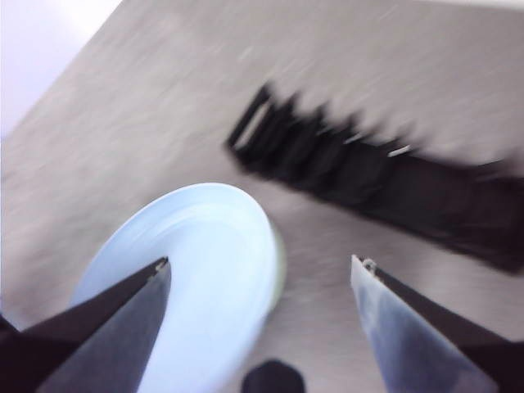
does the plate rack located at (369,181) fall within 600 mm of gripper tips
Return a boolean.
True

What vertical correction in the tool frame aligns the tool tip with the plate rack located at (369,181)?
86 mm down

